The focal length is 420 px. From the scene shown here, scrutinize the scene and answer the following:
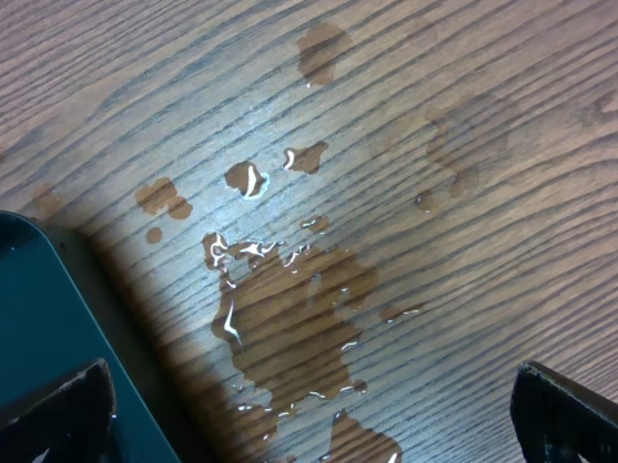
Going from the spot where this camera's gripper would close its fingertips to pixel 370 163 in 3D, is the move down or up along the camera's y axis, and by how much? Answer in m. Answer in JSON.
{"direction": "up", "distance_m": 0.066}

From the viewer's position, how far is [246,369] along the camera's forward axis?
20.1 cm

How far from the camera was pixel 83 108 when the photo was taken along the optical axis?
0.196 metres

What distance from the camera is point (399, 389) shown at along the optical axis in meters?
0.202

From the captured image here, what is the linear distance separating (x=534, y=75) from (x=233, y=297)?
0.179 meters

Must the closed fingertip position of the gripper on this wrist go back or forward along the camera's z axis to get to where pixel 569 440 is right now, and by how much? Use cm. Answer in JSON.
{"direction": "back", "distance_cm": 2.0}

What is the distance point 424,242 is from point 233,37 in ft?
0.434

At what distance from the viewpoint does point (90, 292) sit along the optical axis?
0.546 ft

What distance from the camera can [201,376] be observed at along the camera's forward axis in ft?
0.658

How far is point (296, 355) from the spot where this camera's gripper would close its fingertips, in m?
0.109

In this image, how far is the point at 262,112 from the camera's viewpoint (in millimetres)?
197

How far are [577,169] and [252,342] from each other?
0.580ft

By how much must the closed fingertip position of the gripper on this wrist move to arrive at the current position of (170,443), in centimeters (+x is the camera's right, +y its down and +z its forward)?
(-5.4, 4.8, 6.8)

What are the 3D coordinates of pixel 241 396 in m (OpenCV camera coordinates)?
(-0.032, 0.080, 0.201)

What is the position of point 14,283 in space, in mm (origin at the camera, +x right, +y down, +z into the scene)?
(-137, 24, 194)

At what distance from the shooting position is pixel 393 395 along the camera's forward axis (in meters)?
0.202

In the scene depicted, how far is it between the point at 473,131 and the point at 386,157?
0.043 metres

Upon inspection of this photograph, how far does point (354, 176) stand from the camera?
0.650ft

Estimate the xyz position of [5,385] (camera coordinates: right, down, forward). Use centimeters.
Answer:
(-14.3, 7.3, 19.6)

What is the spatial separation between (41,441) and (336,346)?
0.469ft

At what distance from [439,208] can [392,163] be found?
31mm

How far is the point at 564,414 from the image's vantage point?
2.99 inches
